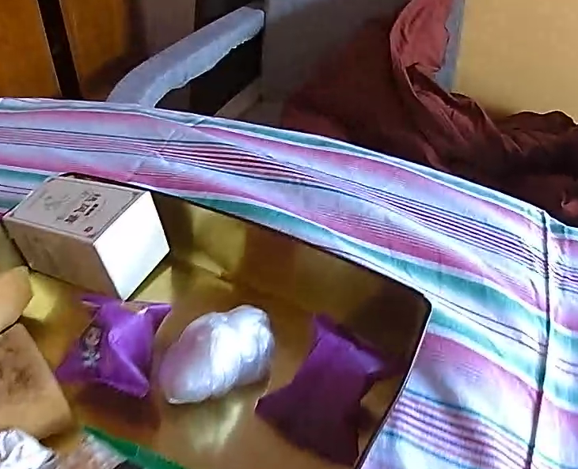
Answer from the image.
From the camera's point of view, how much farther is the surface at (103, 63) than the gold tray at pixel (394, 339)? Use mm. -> 920 millimetres
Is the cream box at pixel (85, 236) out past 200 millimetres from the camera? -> Yes
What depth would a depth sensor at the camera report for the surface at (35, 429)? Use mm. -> 198 millimetres
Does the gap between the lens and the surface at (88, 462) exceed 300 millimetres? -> No
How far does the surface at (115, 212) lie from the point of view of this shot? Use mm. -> 271 millimetres
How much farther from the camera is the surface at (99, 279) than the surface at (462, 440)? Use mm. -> 47 millimetres
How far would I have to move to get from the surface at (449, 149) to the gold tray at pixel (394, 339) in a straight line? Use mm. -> 423 millimetres
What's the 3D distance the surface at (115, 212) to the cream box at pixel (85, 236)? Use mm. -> 24 millimetres
